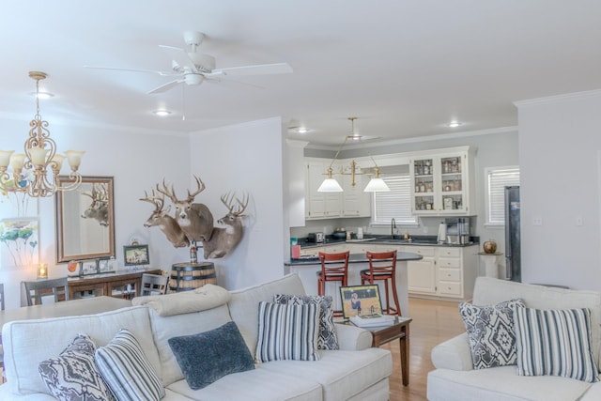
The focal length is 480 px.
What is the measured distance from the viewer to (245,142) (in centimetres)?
622

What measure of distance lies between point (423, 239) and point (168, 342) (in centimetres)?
597

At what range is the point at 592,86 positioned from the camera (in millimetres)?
4613

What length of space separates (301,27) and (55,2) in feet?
4.42

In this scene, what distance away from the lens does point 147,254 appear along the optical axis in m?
6.16

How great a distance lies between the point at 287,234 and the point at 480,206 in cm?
338

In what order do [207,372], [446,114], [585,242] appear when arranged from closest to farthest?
[207,372], [585,242], [446,114]

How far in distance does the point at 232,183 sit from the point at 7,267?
269 centimetres

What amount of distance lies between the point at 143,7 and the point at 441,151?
5.82 meters

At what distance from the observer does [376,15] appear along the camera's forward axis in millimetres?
2770

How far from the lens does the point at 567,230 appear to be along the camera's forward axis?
4.94 meters

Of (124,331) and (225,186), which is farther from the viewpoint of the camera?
(225,186)

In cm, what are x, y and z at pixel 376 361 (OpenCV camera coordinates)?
(51, 109, 329)

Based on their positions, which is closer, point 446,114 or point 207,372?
point 207,372

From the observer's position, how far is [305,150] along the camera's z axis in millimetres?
8578

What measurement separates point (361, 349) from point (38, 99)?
12.3 feet

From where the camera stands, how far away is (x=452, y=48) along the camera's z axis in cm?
339

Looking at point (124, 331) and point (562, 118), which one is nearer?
point (124, 331)

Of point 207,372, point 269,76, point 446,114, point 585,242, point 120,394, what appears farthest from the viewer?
point 446,114

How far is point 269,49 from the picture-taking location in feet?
10.9

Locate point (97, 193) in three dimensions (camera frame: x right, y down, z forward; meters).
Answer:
(-2.49, -0.08, 5.94)

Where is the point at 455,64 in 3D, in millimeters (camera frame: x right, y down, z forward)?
(1211, -1061, 3770)

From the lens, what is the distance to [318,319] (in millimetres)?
3393
